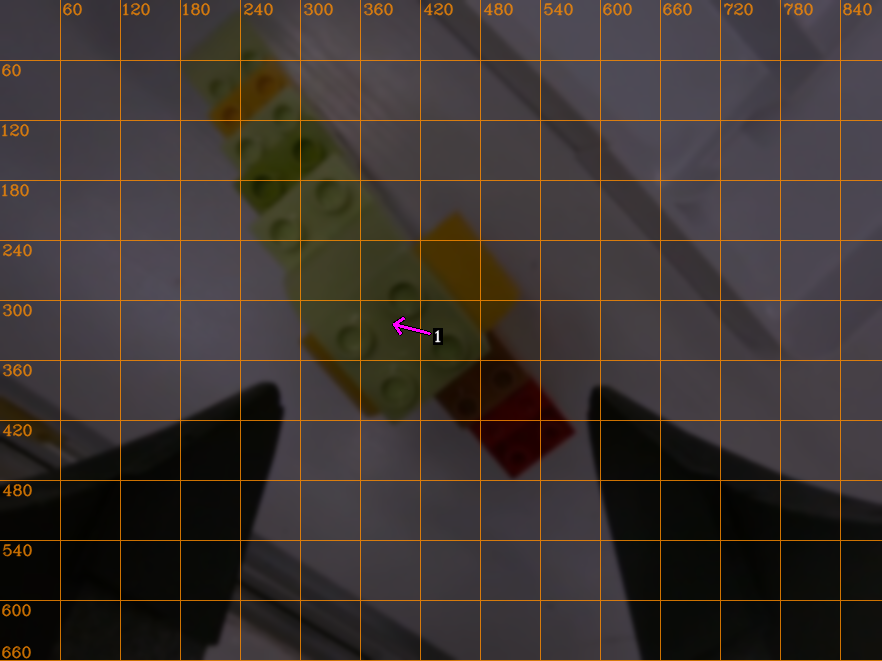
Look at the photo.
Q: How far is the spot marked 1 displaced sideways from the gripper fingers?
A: 0.8 cm left
